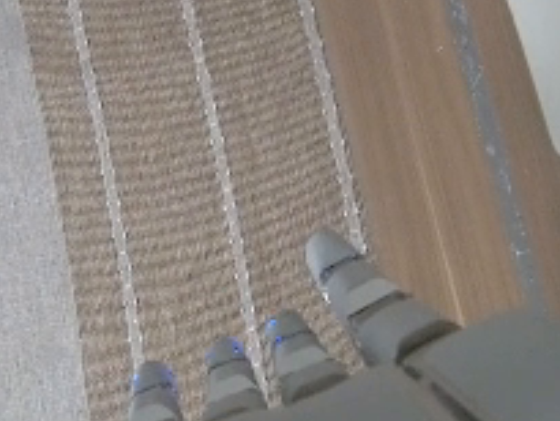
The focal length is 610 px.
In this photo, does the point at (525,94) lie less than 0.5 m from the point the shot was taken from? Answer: yes
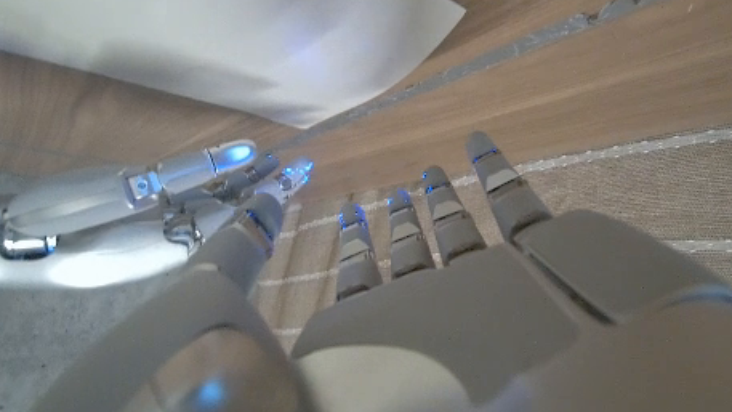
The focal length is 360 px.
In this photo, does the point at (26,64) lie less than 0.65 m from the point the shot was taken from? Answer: yes
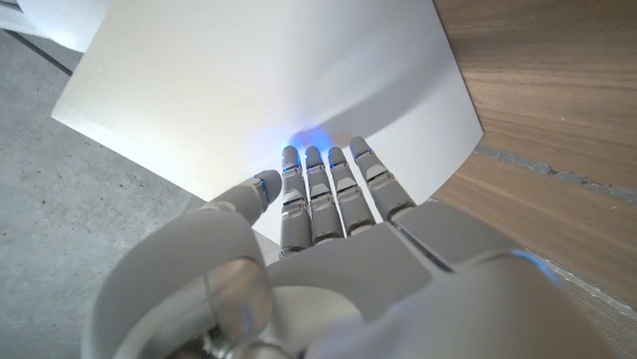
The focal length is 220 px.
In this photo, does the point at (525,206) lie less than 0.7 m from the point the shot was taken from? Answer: yes
